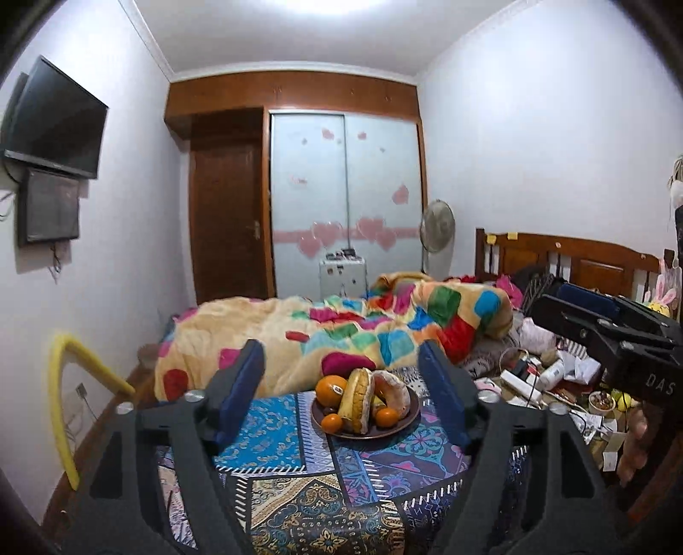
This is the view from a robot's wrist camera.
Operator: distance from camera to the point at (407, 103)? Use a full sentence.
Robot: From the lens, the point at (407, 103) is about 2.24 m away.
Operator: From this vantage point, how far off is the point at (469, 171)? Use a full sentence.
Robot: The camera sees the point at (469, 171) at a depth of 1.78 m.
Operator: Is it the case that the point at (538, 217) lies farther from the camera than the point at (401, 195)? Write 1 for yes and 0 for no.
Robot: 0
